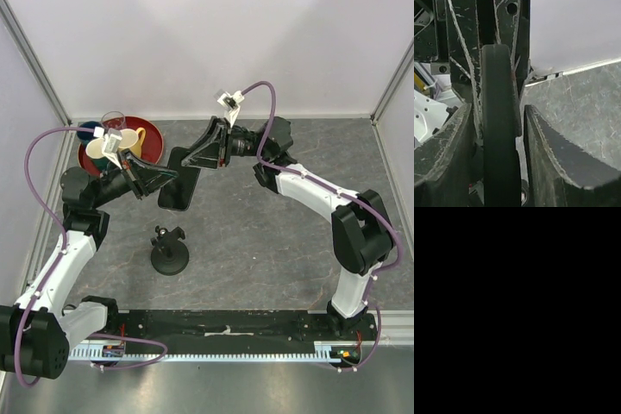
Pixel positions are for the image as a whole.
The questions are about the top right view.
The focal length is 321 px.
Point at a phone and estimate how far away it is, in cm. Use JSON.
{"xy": [501, 140], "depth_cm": 11.6}
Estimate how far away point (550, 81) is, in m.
0.73
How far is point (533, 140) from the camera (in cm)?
11.0
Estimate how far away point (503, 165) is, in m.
0.11
